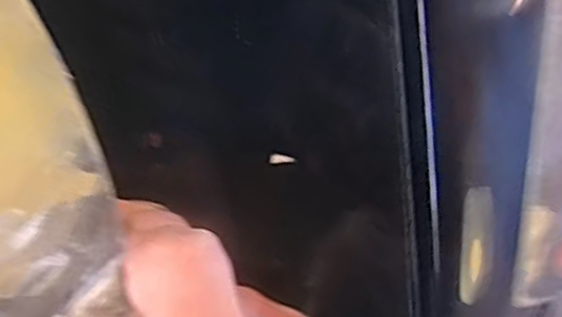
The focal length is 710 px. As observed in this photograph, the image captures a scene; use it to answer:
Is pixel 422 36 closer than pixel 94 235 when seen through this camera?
No

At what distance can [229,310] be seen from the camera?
17.4 cm

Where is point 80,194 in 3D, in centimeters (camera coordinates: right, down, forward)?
(-4.9, 0.9, 17.6)

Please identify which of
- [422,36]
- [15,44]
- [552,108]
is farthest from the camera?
[552,108]

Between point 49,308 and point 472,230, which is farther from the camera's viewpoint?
point 472,230

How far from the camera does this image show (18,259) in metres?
0.172

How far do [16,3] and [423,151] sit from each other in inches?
5.30

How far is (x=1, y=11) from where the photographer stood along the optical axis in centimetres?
15.7

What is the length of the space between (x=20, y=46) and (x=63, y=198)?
0.037 meters

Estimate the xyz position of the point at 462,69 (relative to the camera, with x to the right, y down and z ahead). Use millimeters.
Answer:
(63, -31, 242)

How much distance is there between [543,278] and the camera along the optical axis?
270mm

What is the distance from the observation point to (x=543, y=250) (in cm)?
26.8

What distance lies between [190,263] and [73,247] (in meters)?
0.031

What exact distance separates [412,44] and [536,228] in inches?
3.59

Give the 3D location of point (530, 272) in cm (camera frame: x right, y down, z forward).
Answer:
(9.7, 4.4, 26.9)

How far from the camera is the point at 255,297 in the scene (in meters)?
0.212

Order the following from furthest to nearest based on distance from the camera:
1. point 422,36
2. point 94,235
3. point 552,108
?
point 552,108, point 422,36, point 94,235

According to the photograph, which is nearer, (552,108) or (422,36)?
(422,36)

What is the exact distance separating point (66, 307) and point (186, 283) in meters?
0.035

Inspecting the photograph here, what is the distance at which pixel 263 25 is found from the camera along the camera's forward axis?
0.383 metres

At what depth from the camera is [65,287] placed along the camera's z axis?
0.590 feet

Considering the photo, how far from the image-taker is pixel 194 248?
172 mm
